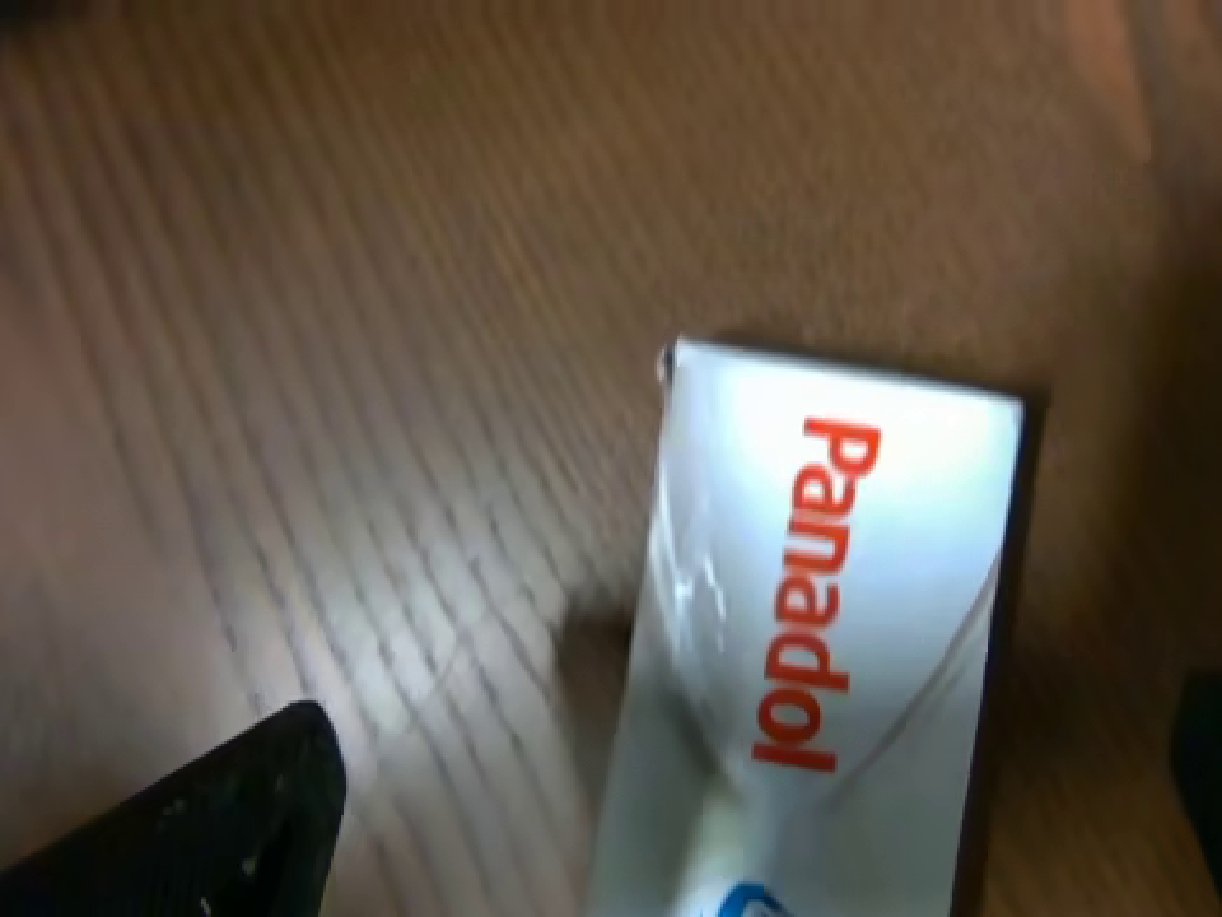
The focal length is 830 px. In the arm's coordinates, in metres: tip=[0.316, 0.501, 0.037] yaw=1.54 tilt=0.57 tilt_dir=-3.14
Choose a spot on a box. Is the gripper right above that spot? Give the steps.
Box: at (836, 467)
Where the gripper would land: (737, 733)
Offset right in the picture ~ 0.014 m
Offset up in the picture ~ 0.035 m
Picture right, in the arm's axes = (cos(yaw), sin(yaw)) = (cos(1.54), sin(1.54)) = (0.031, 1.000)
Picture up, in the arm's axes = (-sin(yaw), cos(yaw)) = (-1.000, 0.031)
Move = offset right * picture right + offset up * picture up = 0.014 * (0.031, 1.000) + 0.035 * (-1.000, 0.031) = (-0.035, 0.015) m
Target = tip + move = (0.316, 0.501) + (-0.035, 0.015) = (0.281, 0.516) m
Length of the move = sqrt((-0.035)**2 + 0.015**2) = 0.038 m
Lined up (within 0.02 m)? 0.038 >= 0.02, so no
